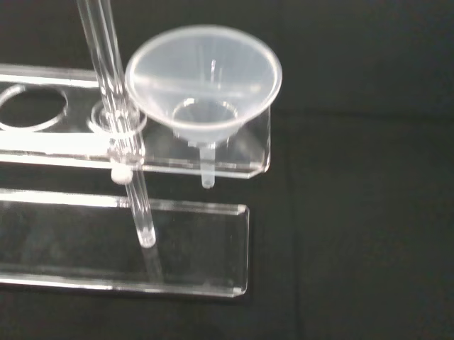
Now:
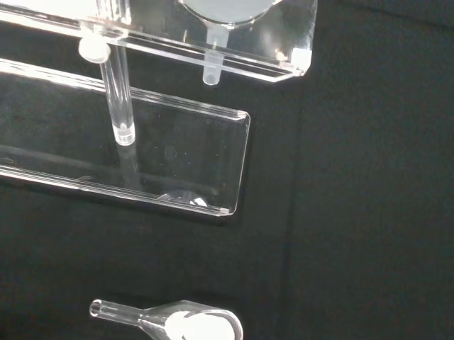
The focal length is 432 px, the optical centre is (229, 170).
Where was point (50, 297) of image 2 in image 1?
out of view
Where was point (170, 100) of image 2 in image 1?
[182, 206]
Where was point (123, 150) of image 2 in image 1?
[147, 251]
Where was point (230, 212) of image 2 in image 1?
[242, 291]
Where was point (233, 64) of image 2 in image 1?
[220, 169]
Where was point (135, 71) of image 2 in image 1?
[151, 186]
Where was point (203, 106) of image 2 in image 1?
[208, 206]
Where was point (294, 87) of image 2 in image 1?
[282, 179]
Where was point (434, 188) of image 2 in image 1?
[418, 247]
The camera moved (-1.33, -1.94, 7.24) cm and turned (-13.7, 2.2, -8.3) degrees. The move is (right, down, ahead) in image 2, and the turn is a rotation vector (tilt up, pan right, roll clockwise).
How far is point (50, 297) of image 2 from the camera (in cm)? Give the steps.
In image 1: out of view, so can't triangulate
Estimated depth ~ 30.6 cm
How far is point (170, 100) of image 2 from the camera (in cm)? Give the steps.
In image 1: (182, 206)
Lens distortion: small
With the camera's turn undone = (182, 206) rotated by (13.7, -2.2, 8.3) degrees = (167, 94)
Shift in y = 94 - 100 = -6 px, too small to triangulate
Estimated depth ~ 38.2 cm
